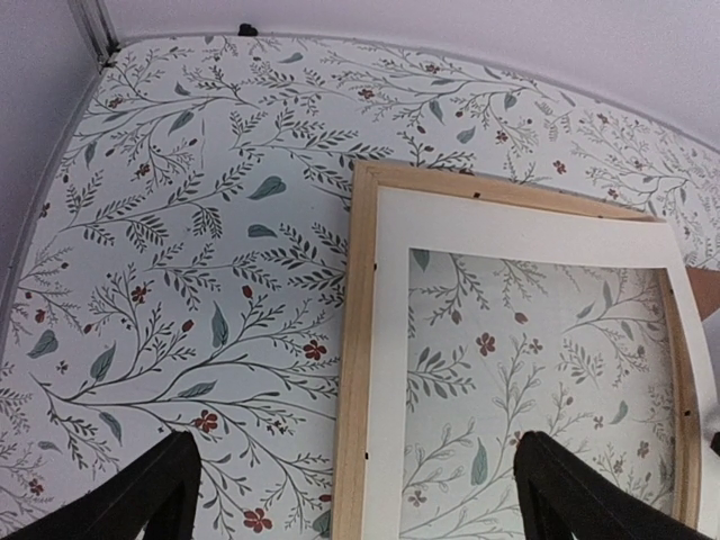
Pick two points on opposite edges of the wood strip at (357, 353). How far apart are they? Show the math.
Real size ≈ 1.8 cm
Edges: (342, 352), (370, 354)
Size in the image = √((370 − 342)² + (354 − 352)²) = 28 px
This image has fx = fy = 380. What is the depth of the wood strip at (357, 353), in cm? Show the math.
Distance from the camera = focal length × real size ÷ size in the image = 380 × 1.8 ÷ 28 = 24.4 cm
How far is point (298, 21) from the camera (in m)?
0.388
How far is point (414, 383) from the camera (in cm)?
25.9
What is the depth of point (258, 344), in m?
0.255
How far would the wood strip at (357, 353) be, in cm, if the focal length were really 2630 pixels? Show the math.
Distance from the camera = focal length × real size ÷ size in the image = 2630 × 1.8 ÷ 28 = 169.1 cm
